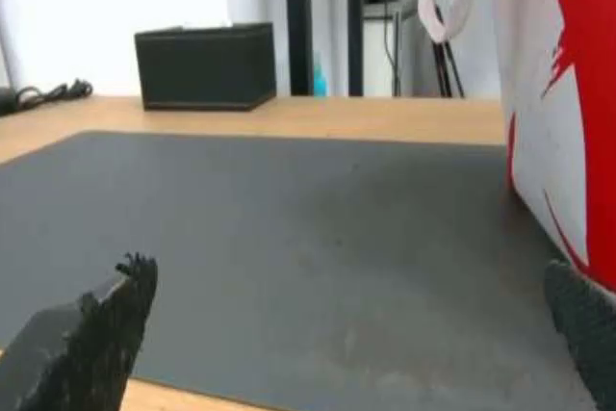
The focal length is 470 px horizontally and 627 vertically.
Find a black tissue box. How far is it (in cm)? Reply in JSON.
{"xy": [206, 67], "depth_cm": 75.4}
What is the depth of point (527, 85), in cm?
27.2
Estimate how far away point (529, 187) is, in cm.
31.5
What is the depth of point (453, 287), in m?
0.303
